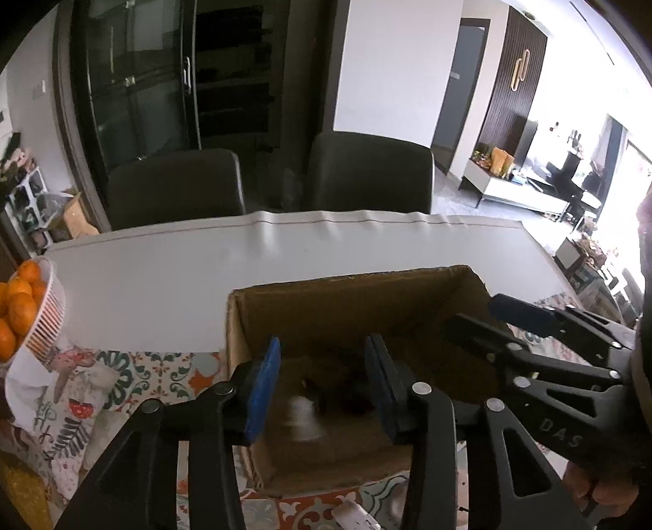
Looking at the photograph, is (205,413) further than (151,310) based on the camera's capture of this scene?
No

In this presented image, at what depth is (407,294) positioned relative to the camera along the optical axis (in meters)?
0.246

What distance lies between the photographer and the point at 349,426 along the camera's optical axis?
0.247 meters

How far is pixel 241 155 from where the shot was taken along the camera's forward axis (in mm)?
2372

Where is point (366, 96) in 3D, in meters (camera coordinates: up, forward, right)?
(0.859, 1.080, 0.208)

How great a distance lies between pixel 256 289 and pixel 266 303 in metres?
0.016

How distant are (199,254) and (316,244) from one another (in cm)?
21.7

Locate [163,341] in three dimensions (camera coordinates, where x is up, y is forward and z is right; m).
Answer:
(-0.106, 0.299, -0.232)

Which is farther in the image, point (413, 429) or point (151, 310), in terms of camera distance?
point (151, 310)

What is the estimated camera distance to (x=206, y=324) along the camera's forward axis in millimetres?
330

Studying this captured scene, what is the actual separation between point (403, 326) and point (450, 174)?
297.8 cm

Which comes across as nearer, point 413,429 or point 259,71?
point 413,429

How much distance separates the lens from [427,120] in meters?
1.217

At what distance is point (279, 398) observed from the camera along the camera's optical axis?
261mm

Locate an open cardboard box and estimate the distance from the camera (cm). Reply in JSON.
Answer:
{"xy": [325, 294], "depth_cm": 21.4}

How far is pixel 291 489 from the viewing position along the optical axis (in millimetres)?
101

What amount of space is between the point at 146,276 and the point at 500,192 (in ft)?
9.393

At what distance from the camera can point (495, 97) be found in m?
1.715
